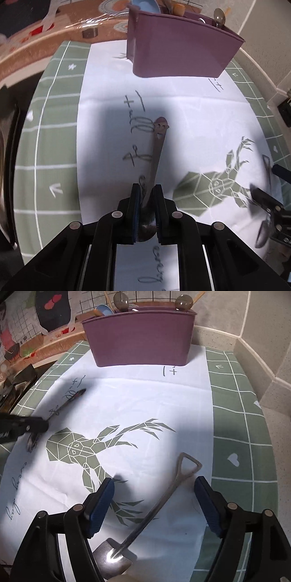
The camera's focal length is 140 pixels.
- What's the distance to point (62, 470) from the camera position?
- 134 millimetres
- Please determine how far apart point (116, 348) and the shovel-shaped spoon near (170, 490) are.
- 234 millimetres
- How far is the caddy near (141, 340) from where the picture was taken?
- 187 millimetres
